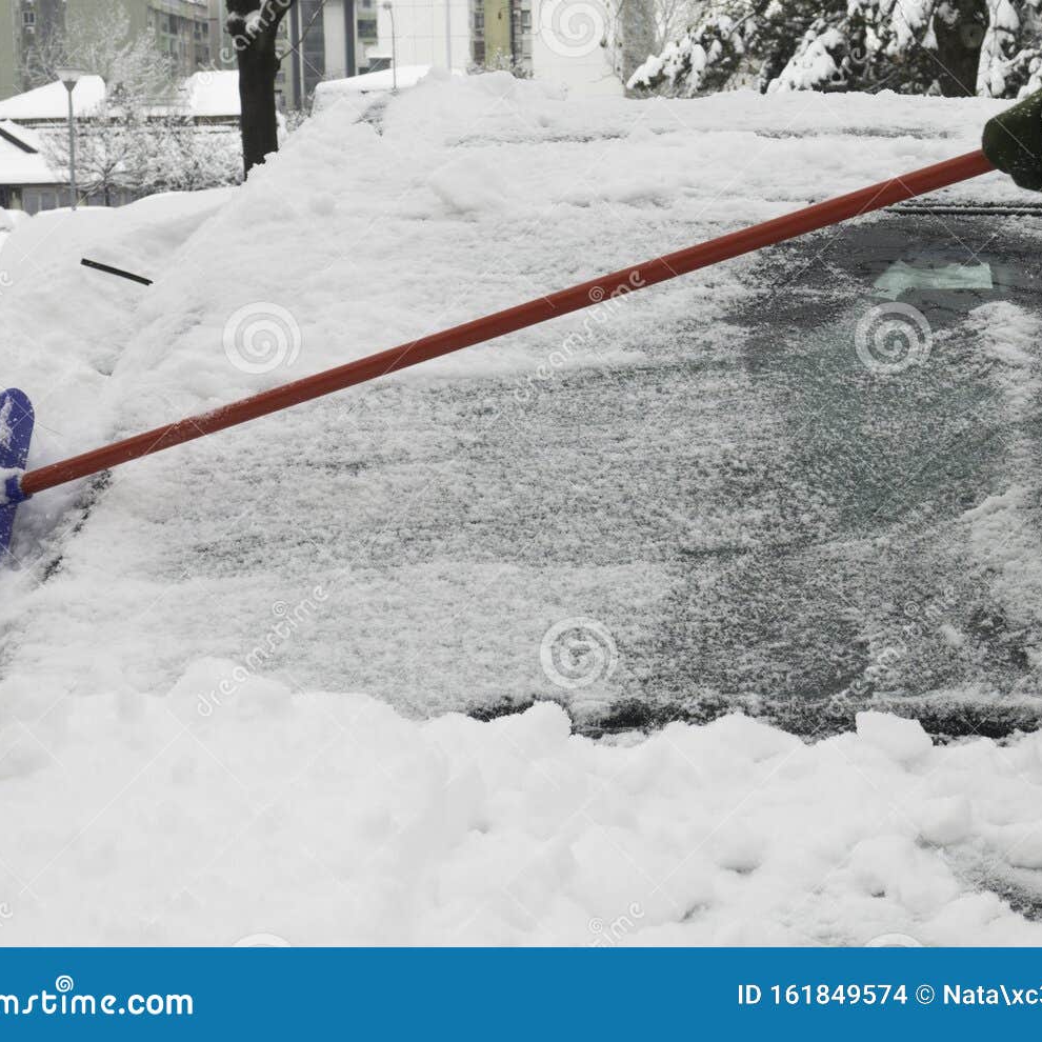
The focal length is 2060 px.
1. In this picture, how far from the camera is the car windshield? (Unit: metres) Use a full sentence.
The range from the camera to the car windshield is 1.79 meters.
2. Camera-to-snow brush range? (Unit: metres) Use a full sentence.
Along the camera's viewing axis, the snow brush is 1.99 meters out.
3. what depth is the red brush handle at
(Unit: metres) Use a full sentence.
By my estimate, the red brush handle is 1.94 meters from the camera.
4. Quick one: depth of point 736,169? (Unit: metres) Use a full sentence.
In this image, the depth of point 736,169 is roughly 2.24 meters.
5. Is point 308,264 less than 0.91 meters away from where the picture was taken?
No.
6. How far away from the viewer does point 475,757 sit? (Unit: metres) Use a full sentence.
From the viewpoint of this photo, point 475,757 is 1.54 meters away.
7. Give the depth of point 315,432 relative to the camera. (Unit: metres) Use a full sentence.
The picture puts point 315,432 at a depth of 1.93 meters.
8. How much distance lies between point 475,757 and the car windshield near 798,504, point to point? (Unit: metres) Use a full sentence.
Between point 475,757 and the car windshield near 798,504, the distance is 0.40 meters.
